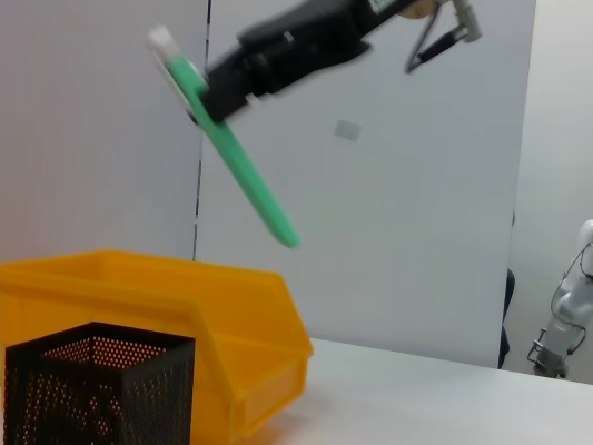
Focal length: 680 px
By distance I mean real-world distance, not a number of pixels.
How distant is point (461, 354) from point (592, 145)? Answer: 180.2 cm
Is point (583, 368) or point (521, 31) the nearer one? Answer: Point (521, 31)
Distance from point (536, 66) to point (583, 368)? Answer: 106.5 cm
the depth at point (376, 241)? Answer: 83.1 cm
